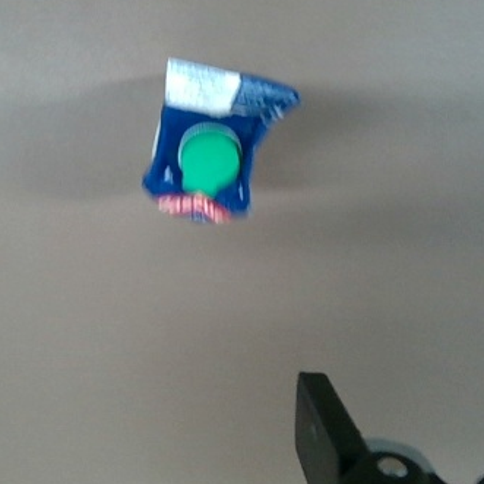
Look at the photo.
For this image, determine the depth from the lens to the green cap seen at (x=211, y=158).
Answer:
29 centimeters
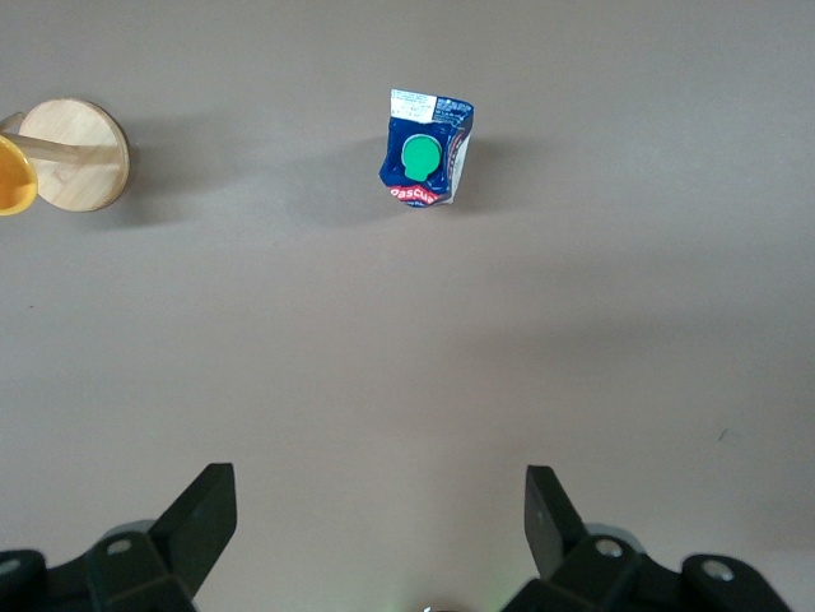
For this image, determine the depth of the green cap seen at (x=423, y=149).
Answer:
40 centimeters
